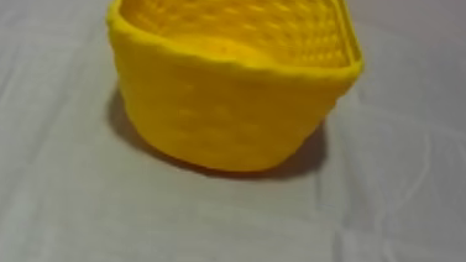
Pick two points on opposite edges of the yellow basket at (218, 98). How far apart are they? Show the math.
Physical size ≈ 16.4 cm
Edge pixels: (118, 69), (361, 69)
Size in pixels = 361 - 118 = 243 px
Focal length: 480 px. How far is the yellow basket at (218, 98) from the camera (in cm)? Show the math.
Distance from the camera = focal length * physical size / size in pixels = 480 * 16.4 / 243 = 32.4 cm
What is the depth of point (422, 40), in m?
0.613
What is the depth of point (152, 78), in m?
0.300
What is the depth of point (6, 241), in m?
0.293
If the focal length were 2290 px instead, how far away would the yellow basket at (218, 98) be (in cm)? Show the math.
Distance from the camera = focal length * physical size / size in pixels = 2290 * 16.4 / 243 = 154.6 cm
